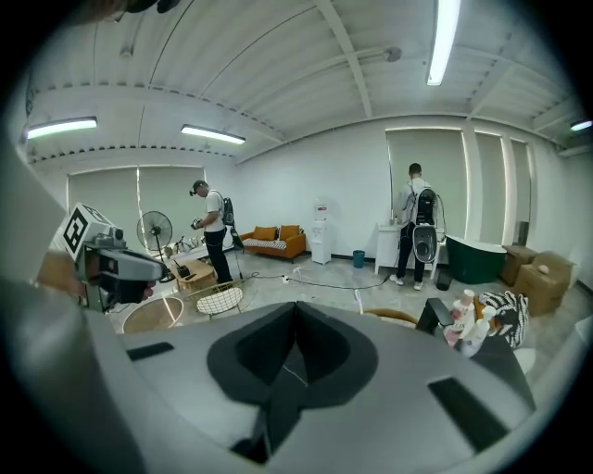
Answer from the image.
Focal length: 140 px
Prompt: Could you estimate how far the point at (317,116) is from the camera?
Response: 2088 millimeters

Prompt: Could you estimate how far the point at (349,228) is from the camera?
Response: 2626 millimeters

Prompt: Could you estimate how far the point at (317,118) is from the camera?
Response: 2143 millimeters

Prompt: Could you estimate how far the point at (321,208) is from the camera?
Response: 2550 millimeters

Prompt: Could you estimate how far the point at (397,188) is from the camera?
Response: 2077 millimeters

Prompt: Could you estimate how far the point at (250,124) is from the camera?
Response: 2037 millimeters

